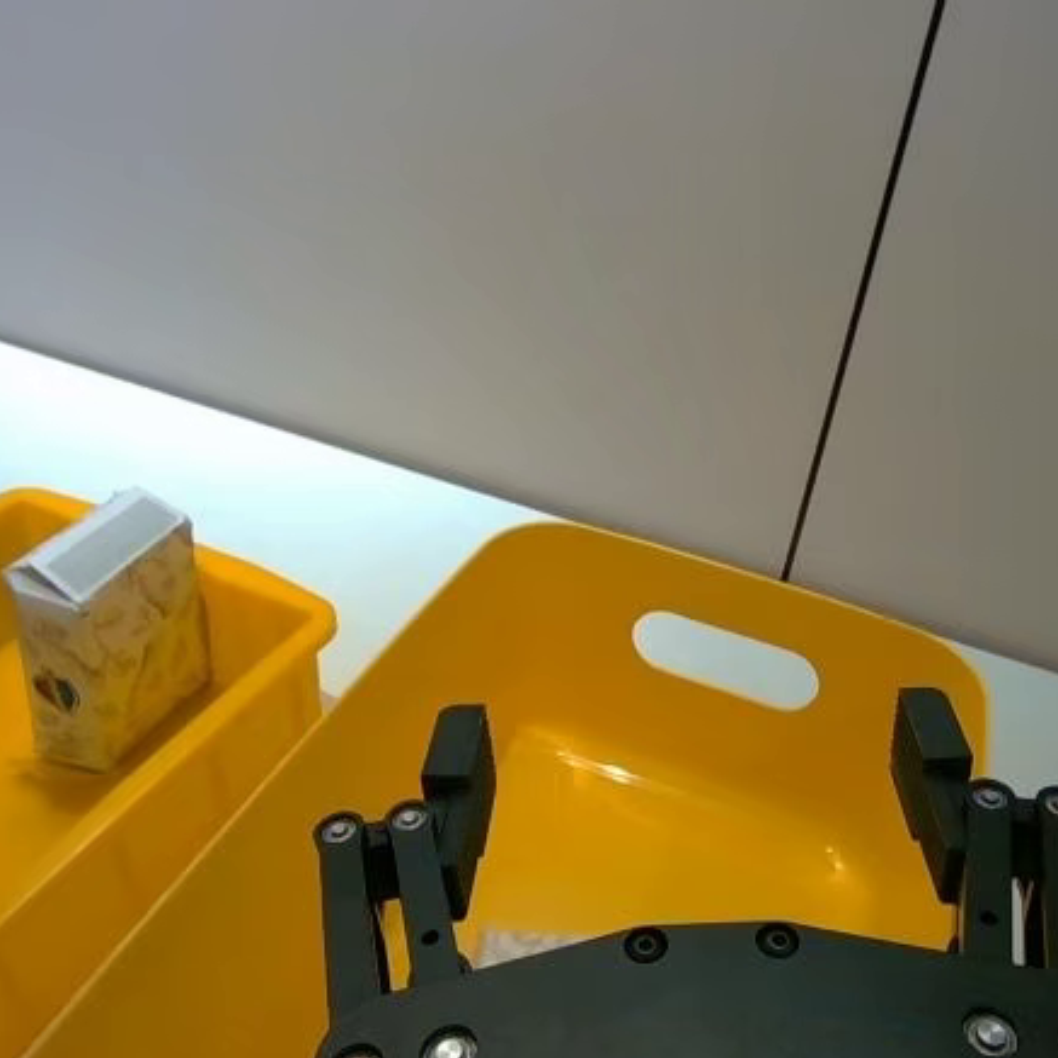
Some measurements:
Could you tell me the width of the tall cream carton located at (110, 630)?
7 cm
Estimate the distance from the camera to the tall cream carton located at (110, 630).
36 cm
